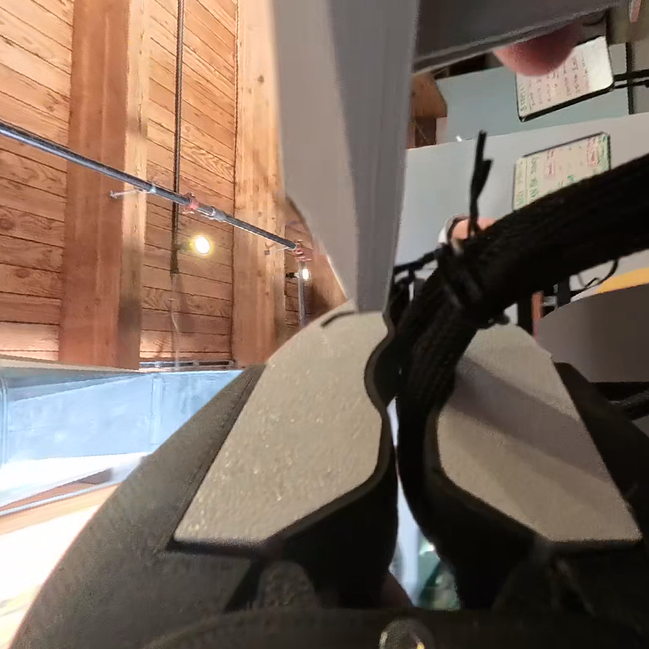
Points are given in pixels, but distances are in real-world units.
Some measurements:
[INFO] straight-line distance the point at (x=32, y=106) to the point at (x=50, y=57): 0.30 m.
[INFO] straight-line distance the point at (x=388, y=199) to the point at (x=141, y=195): 2.74 m.
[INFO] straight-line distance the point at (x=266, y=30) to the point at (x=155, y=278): 2.12 m.
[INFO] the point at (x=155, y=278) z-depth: 3.15 m.
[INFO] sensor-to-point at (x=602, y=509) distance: 0.06 m.
